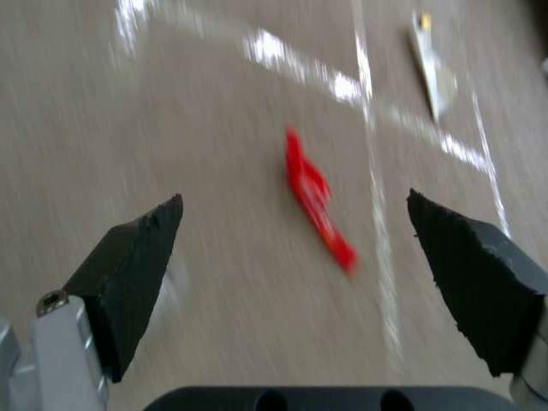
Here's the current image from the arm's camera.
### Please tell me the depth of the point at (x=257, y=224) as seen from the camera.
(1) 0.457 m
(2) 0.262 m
1

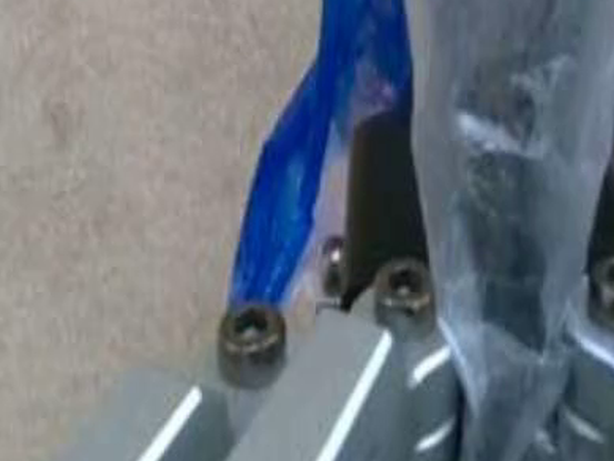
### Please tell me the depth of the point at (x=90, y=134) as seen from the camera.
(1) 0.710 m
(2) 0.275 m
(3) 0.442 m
3

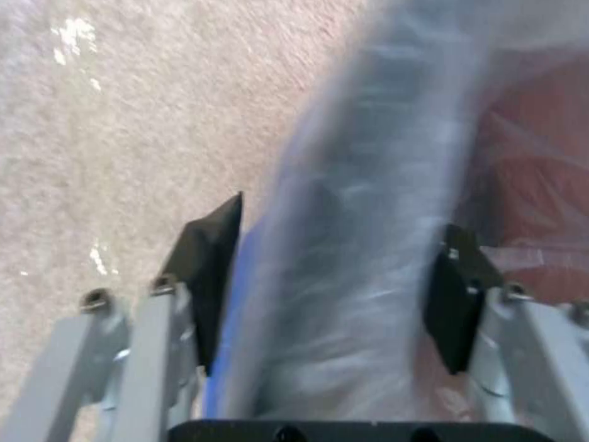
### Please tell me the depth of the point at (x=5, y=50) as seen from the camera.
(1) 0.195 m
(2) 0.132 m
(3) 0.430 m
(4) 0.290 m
4

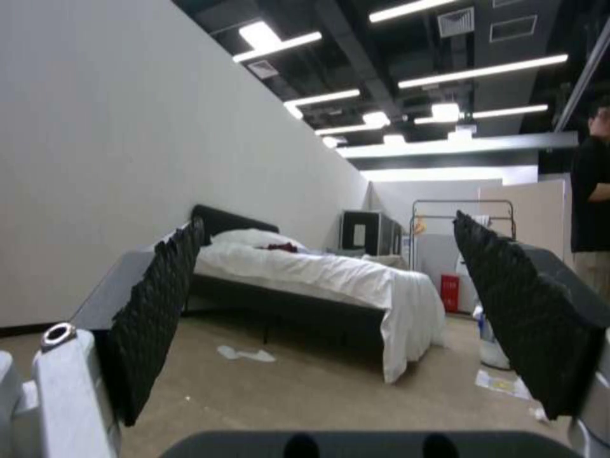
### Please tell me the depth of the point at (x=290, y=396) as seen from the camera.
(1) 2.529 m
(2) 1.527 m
2

